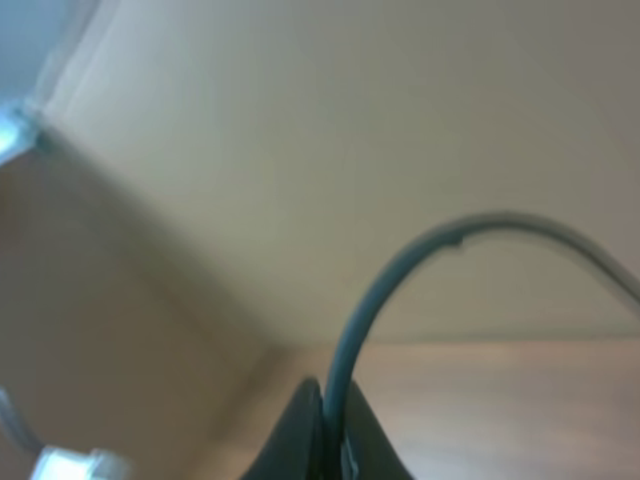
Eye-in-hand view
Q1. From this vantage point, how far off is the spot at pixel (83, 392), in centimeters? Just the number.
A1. 89.7

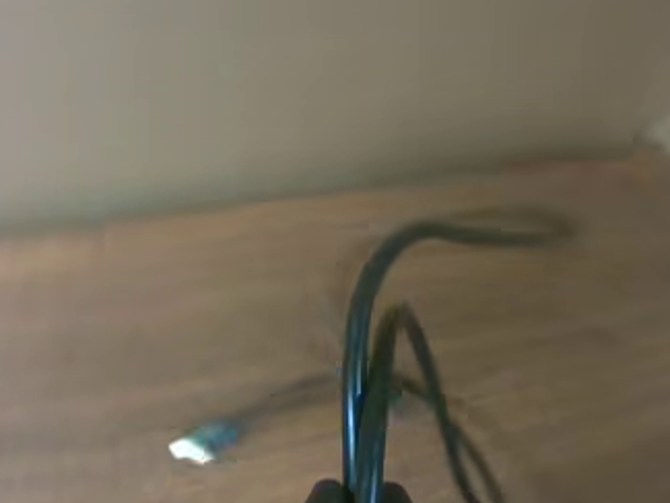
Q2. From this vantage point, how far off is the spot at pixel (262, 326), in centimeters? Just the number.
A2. 34.7

